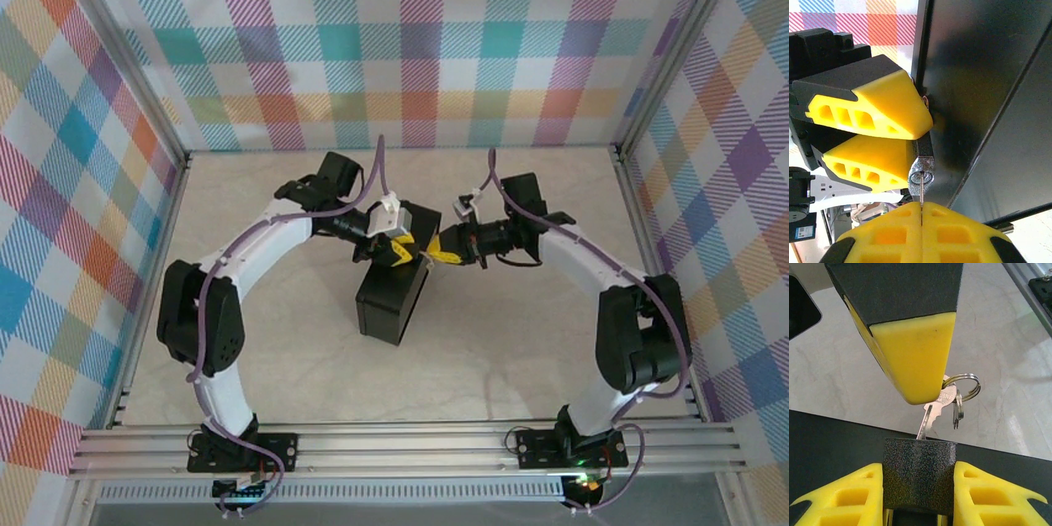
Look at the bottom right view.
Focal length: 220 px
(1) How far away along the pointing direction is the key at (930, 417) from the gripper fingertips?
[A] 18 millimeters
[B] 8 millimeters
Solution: [A]
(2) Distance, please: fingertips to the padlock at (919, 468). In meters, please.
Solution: 0.009 meters
